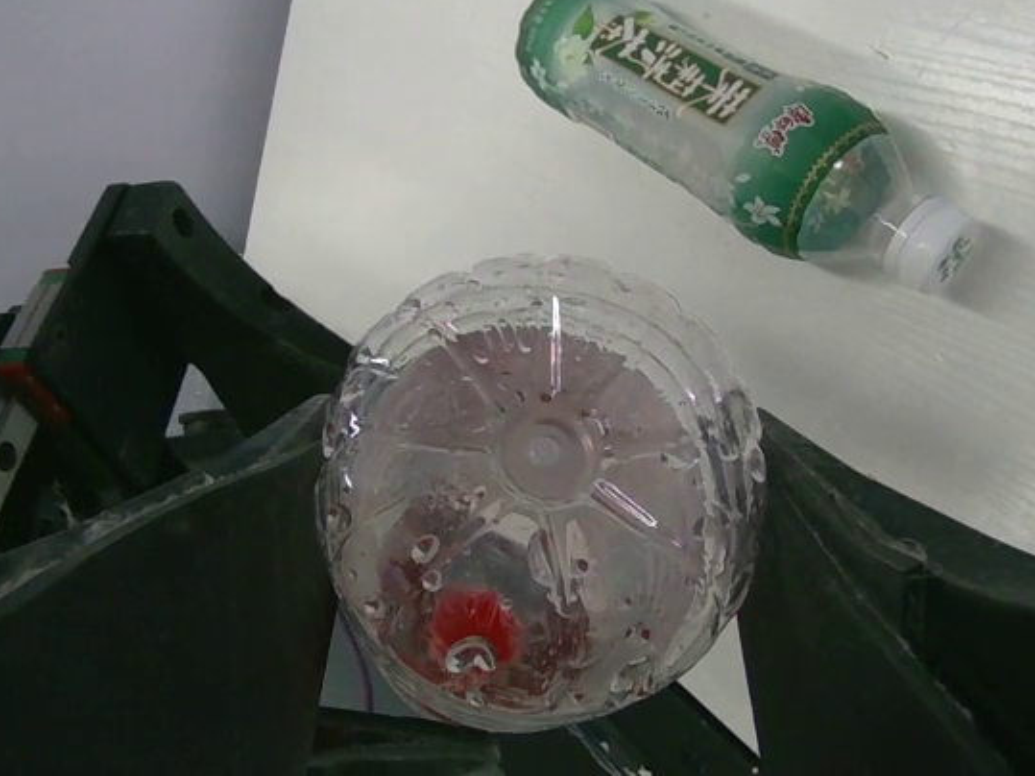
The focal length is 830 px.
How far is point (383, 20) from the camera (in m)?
0.58
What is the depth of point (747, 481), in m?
0.11
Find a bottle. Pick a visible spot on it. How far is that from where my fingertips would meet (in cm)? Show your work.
Where the fingertips would meet: at (538, 413), depth ≈ 14.9 cm
Bottle: at (759, 137), depth ≈ 29.6 cm
Ahead = object depth - fingertip depth = 29.6 - 14.9 = 14.7 cm
Right of the fingertips ≈ 7.7 cm
Down from the fingertips ≈ -8.0 cm
Total distance = √(ahead² + right² + down²) = √(14.7² + 7.7² + (-8.0)²) = 18.4 cm
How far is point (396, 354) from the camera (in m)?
0.12
